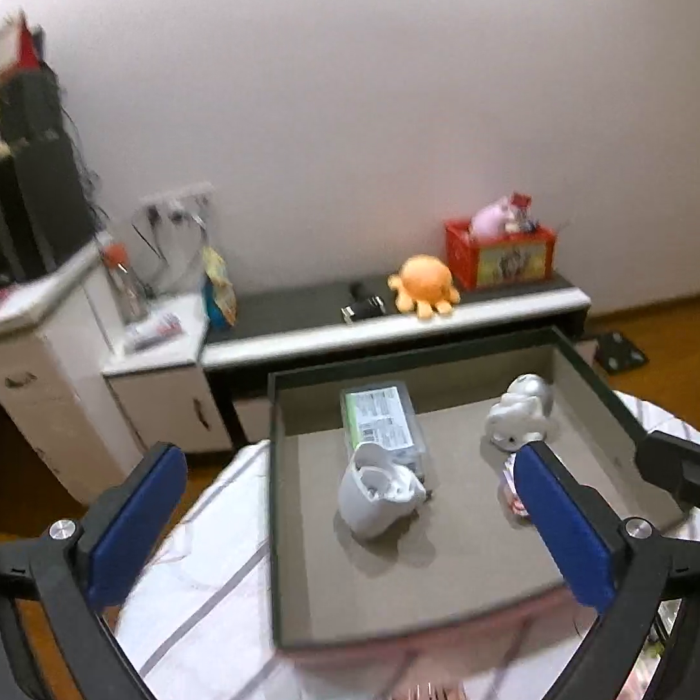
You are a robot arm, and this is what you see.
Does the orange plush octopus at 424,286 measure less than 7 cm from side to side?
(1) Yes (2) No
2
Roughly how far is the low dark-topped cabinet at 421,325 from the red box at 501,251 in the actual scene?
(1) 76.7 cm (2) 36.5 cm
2
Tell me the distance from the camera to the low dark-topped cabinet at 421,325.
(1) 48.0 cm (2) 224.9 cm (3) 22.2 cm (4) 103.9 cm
4
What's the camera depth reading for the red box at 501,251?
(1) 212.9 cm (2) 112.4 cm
2
